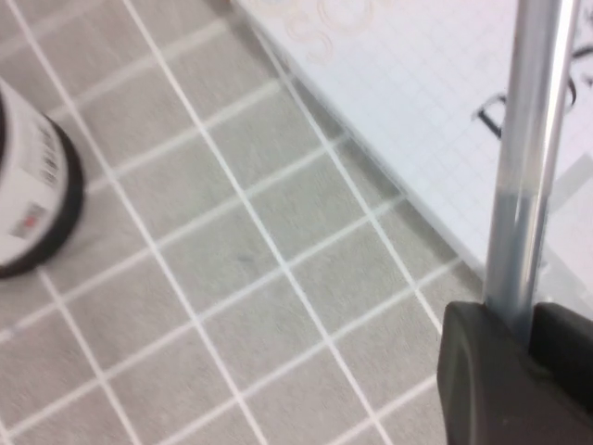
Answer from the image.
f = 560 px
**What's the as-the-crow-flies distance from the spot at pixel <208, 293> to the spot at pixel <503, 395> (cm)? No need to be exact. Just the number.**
20

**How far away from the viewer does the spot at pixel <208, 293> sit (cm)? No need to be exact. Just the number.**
27

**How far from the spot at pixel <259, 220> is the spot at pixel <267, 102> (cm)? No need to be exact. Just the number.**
6

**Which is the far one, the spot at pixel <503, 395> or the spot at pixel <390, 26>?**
spot at pixel <390, 26>

